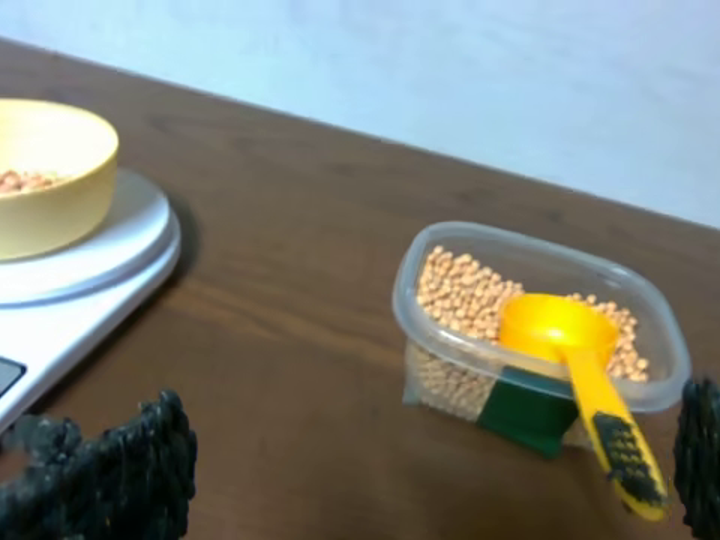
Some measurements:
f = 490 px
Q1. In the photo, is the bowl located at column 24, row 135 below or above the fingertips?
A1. In the photo, the bowl located at column 24, row 135 is above the fingertips.

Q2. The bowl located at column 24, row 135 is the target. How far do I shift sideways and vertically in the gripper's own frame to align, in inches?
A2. The sideways and vertical offset from the gripper's axis to the bowl located at column 24, row 135 is 10.0 inches left and 0.8 inches up.

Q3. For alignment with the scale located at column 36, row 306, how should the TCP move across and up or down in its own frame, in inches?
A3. To center the scale located at column 36, row 306 on the tool axis, the gripper moves 8.2 inches left and 2.1 inches down.

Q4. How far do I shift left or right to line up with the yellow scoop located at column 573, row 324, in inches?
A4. Roughly 3.3 inches right for the yellow scoop located at column 573, row 324.

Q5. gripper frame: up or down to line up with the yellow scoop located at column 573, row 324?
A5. For pointing at the yellow scoop located at column 573, row 324, the required vertical shift in the gripper frame is down.

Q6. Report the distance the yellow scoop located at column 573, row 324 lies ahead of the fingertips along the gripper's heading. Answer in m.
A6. 0.168 meters more.

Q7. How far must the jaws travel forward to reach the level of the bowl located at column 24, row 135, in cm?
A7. Around 23.6 centimeters to go.

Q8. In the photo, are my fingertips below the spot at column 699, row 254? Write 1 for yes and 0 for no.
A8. 1.

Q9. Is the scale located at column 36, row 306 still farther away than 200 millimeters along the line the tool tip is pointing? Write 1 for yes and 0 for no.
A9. 0

